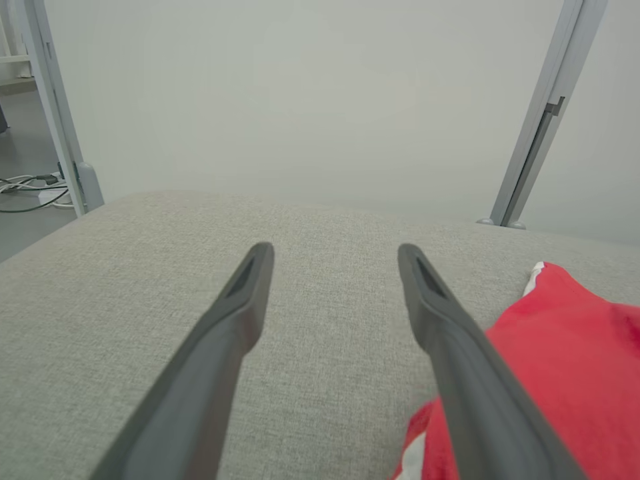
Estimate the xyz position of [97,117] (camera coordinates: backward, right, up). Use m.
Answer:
(-0.748, -0.494, 0.273)

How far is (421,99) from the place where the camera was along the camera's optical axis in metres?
0.591

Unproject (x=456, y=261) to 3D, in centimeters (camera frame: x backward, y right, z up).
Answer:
(-31.5, 13.4, -2.1)

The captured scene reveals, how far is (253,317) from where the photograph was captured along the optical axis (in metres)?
0.087

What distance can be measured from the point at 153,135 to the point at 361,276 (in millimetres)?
661

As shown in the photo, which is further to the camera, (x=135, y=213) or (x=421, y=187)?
(x=421, y=187)

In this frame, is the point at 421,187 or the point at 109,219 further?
the point at 421,187

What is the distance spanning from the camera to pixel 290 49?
23.33 inches

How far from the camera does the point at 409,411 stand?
0.188 m

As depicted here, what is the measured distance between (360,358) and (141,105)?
733mm

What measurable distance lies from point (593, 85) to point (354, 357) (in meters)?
0.653

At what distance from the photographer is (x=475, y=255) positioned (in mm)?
328

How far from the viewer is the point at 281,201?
44.0cm

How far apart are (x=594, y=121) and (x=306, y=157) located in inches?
21.79

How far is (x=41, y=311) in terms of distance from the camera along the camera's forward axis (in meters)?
0.253

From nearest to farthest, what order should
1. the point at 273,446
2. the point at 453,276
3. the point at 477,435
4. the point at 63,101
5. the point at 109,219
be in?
the point at 477,435 → the point at 273,446 → the point at 453,276 → the point at 109,219 → the point at 63,101

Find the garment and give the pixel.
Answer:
[619, 373]

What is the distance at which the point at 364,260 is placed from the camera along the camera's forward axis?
31.2 cm
